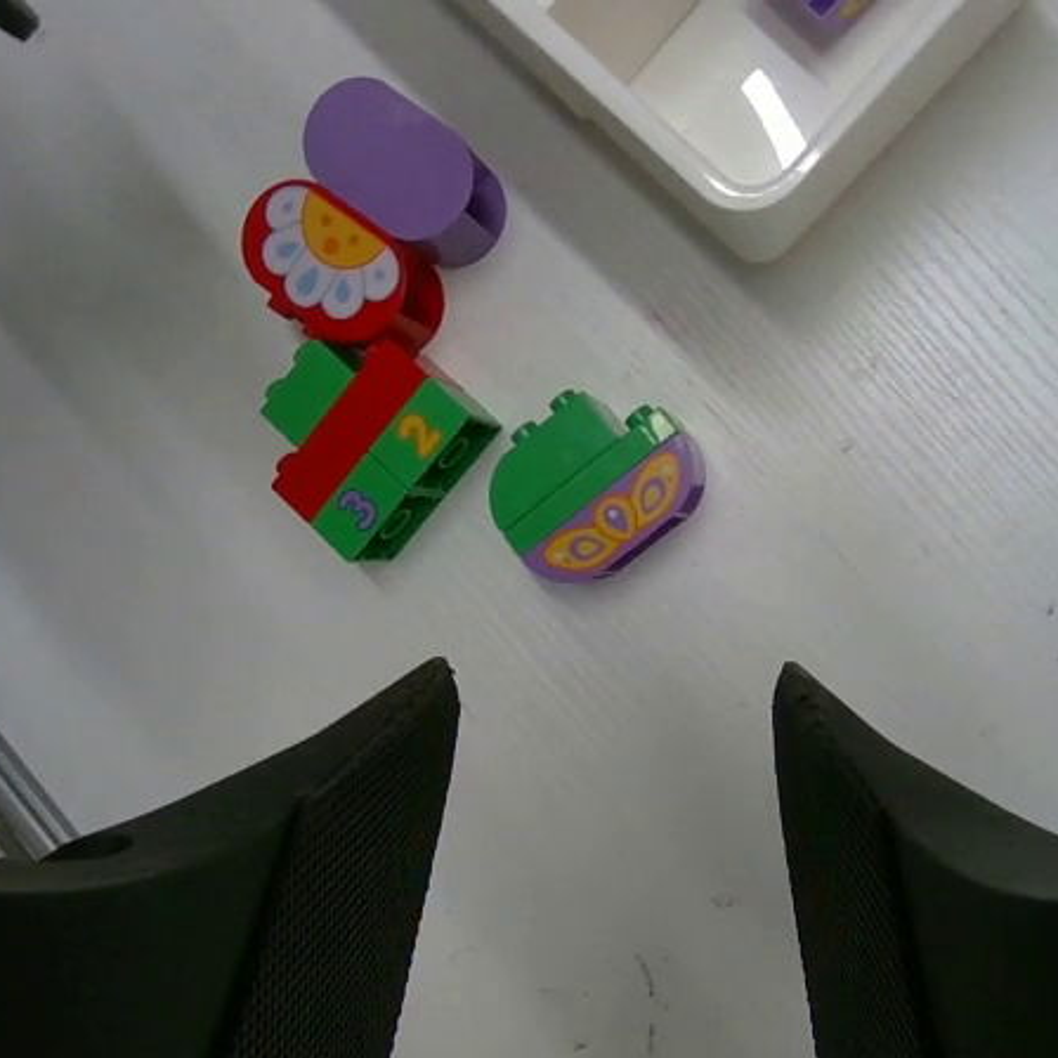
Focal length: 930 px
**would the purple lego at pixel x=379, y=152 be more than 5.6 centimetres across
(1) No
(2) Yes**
(1) No

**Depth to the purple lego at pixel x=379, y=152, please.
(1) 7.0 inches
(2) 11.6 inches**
(2) 11.6 inches

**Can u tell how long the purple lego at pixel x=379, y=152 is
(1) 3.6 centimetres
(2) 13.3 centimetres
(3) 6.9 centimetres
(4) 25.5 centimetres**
(3) 6.9 centimetres

